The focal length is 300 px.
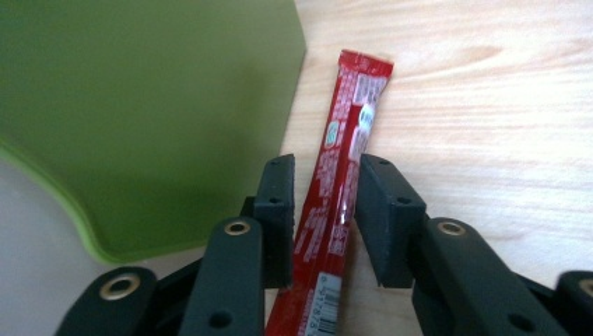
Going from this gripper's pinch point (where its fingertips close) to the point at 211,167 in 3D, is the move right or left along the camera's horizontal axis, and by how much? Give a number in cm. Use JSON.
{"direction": "left", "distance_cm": 3.5}

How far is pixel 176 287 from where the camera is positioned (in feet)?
0.206

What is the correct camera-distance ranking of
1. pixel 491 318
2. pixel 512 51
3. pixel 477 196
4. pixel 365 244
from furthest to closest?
1. pixel 512 51
2. pixel 477 196
3. pixel 365 244
4. pixel 491 318

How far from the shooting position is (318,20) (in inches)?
7.81

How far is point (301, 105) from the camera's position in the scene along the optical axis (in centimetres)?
16.2

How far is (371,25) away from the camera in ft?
0.596

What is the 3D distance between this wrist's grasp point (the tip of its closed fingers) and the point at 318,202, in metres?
0.005

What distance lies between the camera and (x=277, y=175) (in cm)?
8.7

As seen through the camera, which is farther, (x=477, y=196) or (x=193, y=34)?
(x=477, y=196)

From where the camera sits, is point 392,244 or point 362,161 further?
point 362,161

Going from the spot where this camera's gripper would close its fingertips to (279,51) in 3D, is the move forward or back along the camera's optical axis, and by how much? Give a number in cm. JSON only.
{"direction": "forward", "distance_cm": 3.1}

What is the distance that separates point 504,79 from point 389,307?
0.114 m

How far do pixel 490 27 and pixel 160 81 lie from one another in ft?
0.543

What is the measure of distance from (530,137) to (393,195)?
8.4cm

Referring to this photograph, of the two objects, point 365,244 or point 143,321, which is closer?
point 143,321

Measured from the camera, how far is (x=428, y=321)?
0.217 feet

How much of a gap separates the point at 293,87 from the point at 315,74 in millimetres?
19

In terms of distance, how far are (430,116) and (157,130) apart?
0.377ft

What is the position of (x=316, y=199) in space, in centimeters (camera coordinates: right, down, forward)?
(0.8, 1.2, 11.6)

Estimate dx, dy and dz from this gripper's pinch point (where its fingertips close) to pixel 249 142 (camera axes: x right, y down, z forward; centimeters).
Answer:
(-2.7, -1.9, 0.6)

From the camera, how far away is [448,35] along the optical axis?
6.32 inches

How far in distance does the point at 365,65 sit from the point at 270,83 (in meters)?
0.049

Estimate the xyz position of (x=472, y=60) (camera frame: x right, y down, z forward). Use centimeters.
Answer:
(8.7, -5.3, 14.7)

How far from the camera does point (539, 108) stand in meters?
0.125

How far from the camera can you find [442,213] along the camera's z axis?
0.373 ft

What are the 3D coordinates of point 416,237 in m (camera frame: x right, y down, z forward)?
(0.029, 0.017, 0.073)

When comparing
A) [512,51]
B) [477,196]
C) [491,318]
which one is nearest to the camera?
[491,318]
